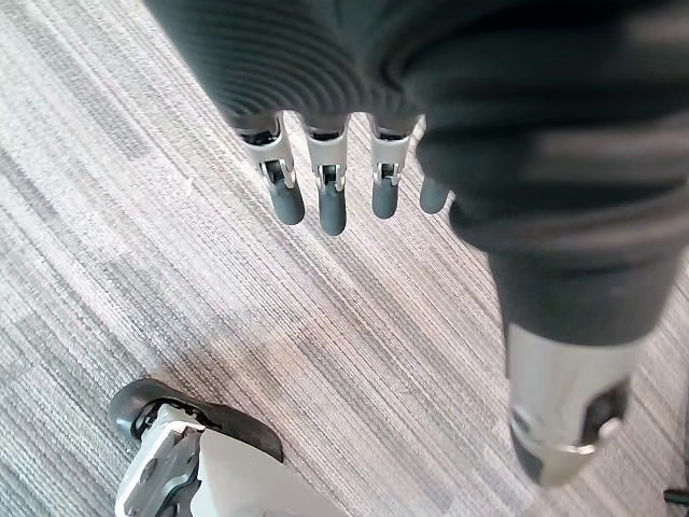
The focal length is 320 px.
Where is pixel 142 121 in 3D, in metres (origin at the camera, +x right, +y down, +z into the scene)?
(-0.272, -0.189, 0.418)

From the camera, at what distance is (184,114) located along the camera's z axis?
0.44 meters

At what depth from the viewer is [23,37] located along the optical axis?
15.42 inches

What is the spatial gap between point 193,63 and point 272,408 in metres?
0.39

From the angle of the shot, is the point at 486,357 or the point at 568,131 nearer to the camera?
the point at 568,131

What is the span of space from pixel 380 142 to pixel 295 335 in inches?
13.04

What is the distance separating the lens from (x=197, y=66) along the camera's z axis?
0.246ft

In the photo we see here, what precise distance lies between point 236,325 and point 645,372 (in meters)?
0.73

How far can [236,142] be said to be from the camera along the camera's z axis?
45.3 centimetres

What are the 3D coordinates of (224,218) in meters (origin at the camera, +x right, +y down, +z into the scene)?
(-0.170, -0.065, 0.425)

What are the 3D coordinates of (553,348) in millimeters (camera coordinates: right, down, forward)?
(38, 15, 62)

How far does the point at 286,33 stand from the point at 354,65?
0.046 ft

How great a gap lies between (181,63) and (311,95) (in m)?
0.50

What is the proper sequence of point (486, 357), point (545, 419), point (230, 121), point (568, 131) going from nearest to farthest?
point (568, 131) → point (545, 419) → point (230, 121) → point (486, 357)

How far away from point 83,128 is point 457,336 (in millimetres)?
564

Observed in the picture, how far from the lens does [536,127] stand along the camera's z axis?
0.156 ft

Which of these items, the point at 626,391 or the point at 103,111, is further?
the point at 103,111

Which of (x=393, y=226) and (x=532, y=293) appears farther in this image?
(x=393, y=226)

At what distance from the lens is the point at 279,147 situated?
0.13 meters

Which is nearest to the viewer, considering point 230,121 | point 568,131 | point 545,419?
point 568,131

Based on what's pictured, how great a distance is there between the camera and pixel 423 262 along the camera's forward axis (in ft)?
1.65

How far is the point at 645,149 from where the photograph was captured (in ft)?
0.15

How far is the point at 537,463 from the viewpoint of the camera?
74mm
